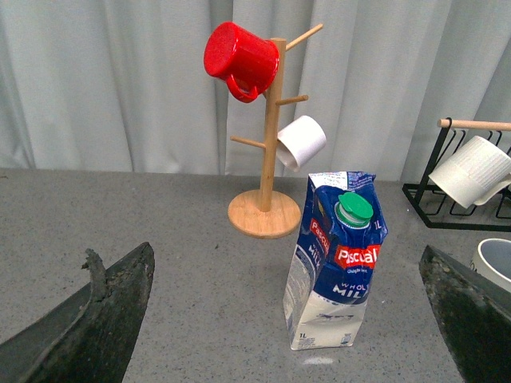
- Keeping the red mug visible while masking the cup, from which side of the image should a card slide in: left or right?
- right
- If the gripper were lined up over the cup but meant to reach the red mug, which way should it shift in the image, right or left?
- left
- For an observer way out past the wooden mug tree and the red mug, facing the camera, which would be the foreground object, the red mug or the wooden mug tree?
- the wooden mug tree
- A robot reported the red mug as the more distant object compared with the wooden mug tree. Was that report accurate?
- no
